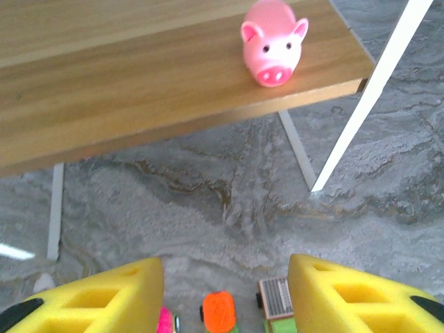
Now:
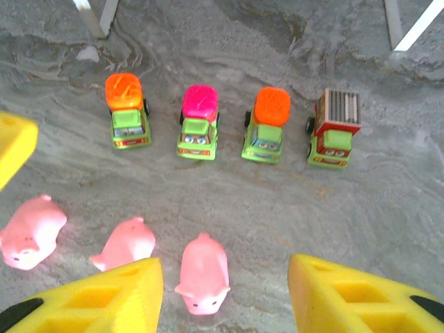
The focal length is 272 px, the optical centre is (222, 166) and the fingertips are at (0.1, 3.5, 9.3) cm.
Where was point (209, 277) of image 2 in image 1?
out of view
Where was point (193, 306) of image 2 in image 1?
out of view
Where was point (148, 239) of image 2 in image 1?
out of view
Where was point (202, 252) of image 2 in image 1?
out of view
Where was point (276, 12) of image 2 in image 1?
[202, 182]
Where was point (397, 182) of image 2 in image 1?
out of view
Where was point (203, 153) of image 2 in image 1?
out of view
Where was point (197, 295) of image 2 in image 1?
out of view
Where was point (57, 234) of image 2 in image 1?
out of view
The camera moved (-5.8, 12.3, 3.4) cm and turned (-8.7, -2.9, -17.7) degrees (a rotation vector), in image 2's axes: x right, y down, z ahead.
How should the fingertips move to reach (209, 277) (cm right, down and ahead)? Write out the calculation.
Same point in image 1: out of view, so can't triangulate
Depth ≈ 16.3 cm
Right of the camera = (x − centre x) × depth ÷ focal length = (209 − 222) × 16.3 ÷ 272 = -0.8 cm
Down from the camera = (y − centre y) × depth ÷ focal length = (277 − 166) × 16.3 ÷ 272 = 6.7 cm
From the fingertips = (right, down, depth) − fingertips = (-0.8, 6.7, 16.3) − (0.1, 3.5, 9.3) = (-0.9, 3.2, 7.0) cm
Between the fingers? no
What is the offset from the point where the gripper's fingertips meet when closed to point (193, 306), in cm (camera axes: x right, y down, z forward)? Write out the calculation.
Same point in image 1: out of view, so can't triangulate
Depth ≈ 16.2 cm
Right of the camera = (x − centre x) × depth ÷ focal length = (193 − 222) × 16.2 ÷ 272 = -1.7 cm
Down from the camera = (y − centre y) × depth ÷ focal length = (306 − 166) × 16.2 ÷ 272 = 8.3 cm
From the fingertips = (right, down, depth) − fingertips = (-1.7, 8.3, 16.2) − (0.1, 3.5, 9.3) = (-1.8, 4.8, 6.9) cm
Between the fingers? no
